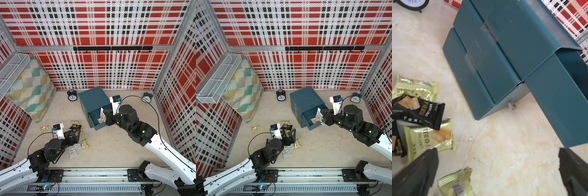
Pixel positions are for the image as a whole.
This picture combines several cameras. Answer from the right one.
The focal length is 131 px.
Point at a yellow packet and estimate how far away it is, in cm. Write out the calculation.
Pixel: (456, 182)
Opposite edges: (438, 187), (470, 183)
Apparent span = √((470 - 438)² + (187 - 183)²) = 32 px
True span ≈ 4.9 cm
Depth = focal length × true span / apparent span = 131 × 4.9 / 32 = 20.1 cm
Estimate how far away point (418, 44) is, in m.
0.32
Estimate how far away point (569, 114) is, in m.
0.17
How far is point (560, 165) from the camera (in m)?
0.09
